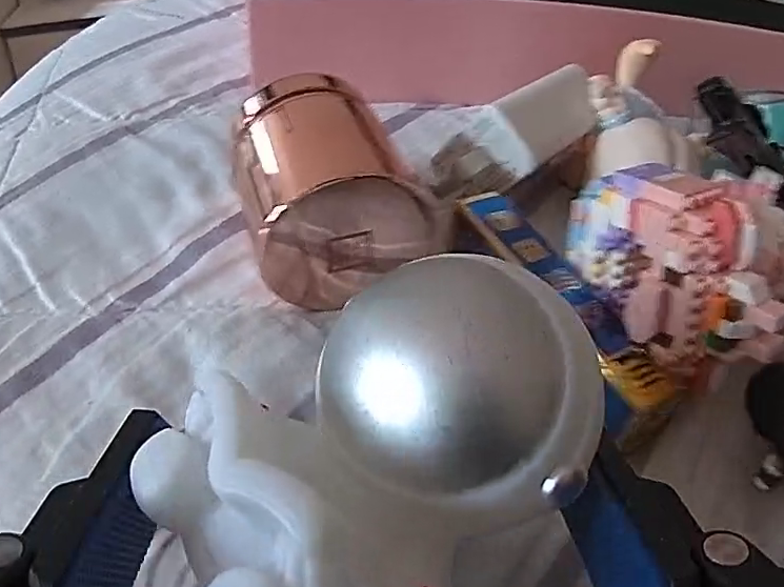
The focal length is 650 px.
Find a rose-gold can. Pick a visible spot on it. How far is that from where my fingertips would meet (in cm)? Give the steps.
Where the fingertips would meet: pixel (355, 418), depth: about 13.1 cm
Rose-gold can: pixel (333, 209), depth: about 15.6 cm
Forward = object depth - fingertip depth = 15.6 - 13.1 = 2.5 cm
Right of the fingertips: about -0.5 cm
Down from the fingertips: about -4.4 cm
Distance = sqrt(forward^2 + right^2 + down^2) = sqrt(2.5^2 + (-0.5)^2 + (-4.4)^2) = 5.1 cm
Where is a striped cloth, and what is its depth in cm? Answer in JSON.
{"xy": [76, 266], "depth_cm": 17.7}
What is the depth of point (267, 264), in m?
0.16
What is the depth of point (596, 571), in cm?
8.5
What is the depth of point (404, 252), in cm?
16.8
